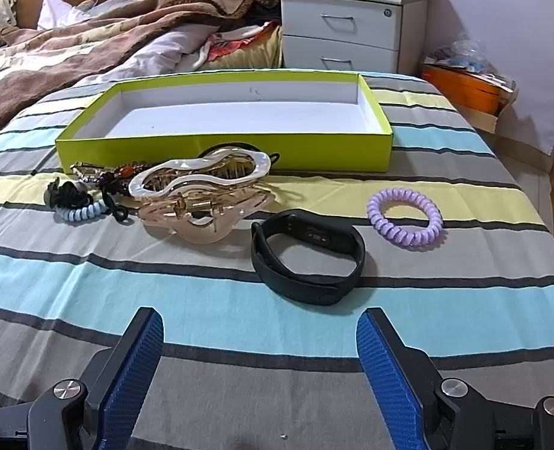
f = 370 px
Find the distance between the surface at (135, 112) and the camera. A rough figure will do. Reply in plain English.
The camera sees the surface at (135, 112) at a depth of 38 centimeters.
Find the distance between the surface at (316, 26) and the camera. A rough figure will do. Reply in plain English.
The camera sees the surface at (316, 26) at a depth of 100 centimeters.
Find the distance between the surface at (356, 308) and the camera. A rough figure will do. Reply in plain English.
The camera sees the surface at (356, 308) at a depth of 18 centimeters.
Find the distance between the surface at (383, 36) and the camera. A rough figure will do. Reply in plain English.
The camera sees the surface at (383, 36) at a depth of 92 centimeters.
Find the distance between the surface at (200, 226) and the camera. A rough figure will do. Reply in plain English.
The camera sees the surface at (200, 226) at a depth of 22 centimeters.
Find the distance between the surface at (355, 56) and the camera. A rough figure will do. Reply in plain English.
The camera sees the surface at (355, 56) at a depth of 100 centimeters.
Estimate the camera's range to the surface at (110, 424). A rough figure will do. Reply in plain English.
The surface at (110, 424) sits 7 centimeters from the camera.
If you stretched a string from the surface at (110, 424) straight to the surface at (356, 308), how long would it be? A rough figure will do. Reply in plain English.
distance from the surface at (110, 424) to the surface at (356, 308) is roughly 14 centimeters
